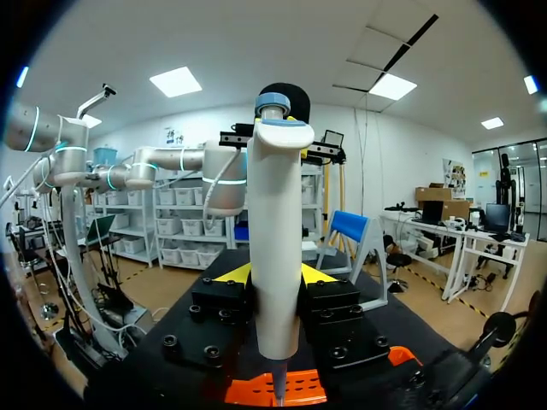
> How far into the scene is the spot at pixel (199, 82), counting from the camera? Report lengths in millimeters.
around 1919 mm
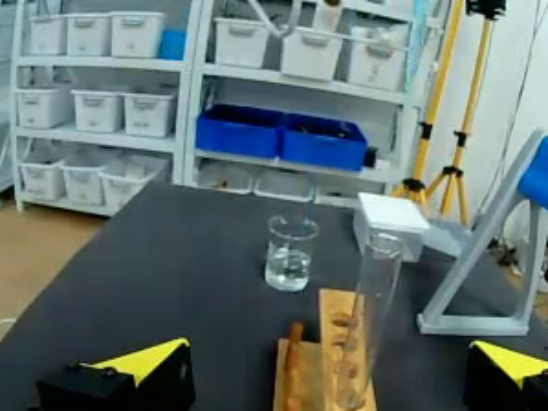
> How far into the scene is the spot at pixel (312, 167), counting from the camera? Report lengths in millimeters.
around 1894 mm
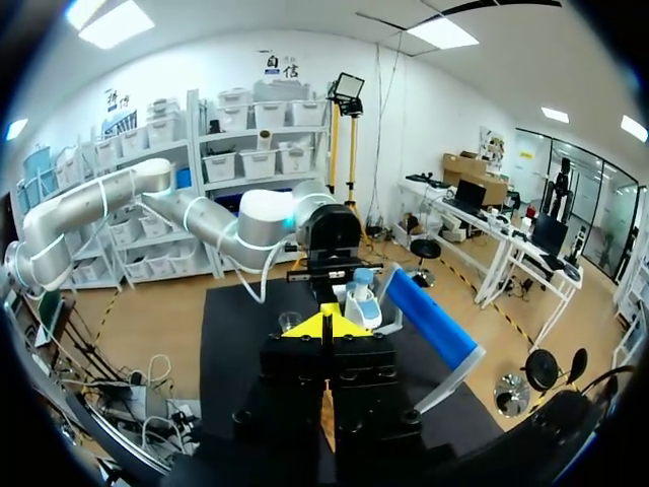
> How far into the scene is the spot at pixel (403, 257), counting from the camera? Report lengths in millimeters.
around 2431 mm
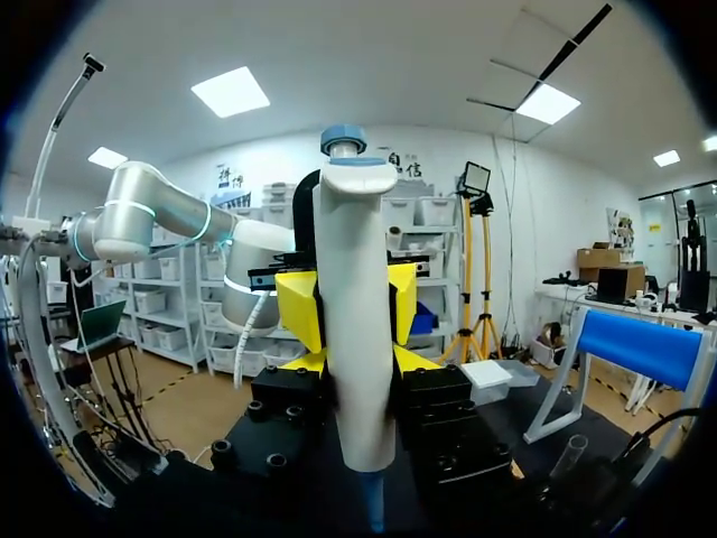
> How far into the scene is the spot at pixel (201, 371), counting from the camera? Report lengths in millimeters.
around 1869 mm
